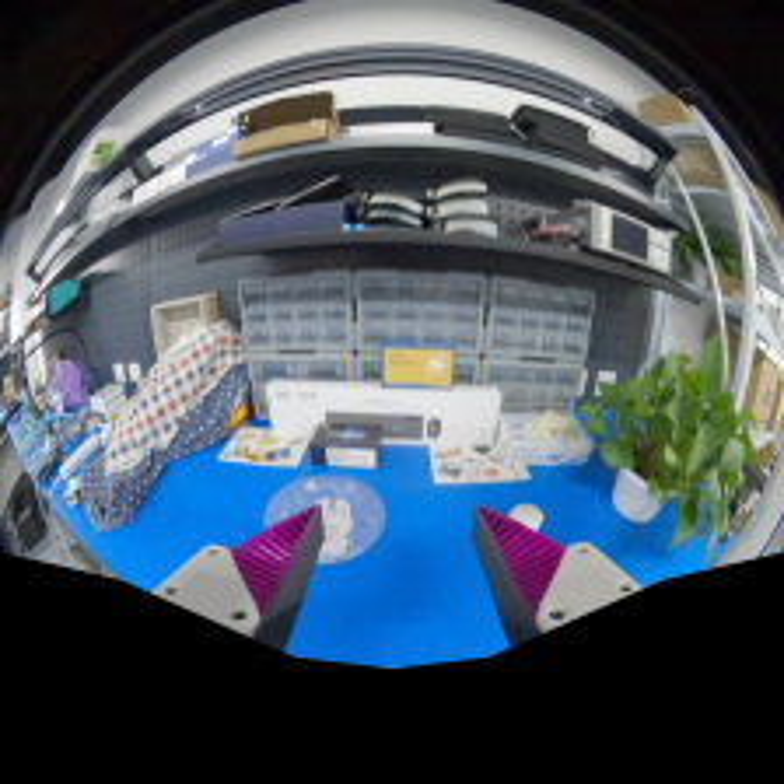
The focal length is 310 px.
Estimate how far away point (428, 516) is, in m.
0.497
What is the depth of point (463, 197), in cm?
51.7
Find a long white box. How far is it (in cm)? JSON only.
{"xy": [460, 414], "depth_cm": 65.9}
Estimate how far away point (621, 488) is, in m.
0.443
